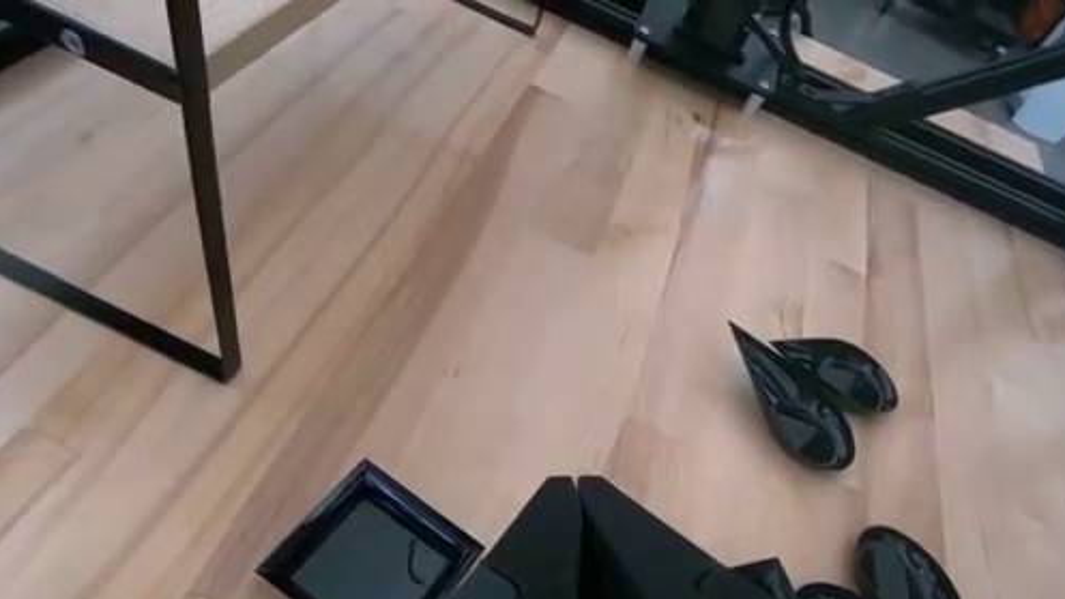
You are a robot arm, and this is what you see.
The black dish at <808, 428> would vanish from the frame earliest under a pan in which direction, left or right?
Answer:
left
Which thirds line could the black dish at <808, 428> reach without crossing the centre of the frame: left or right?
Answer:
right
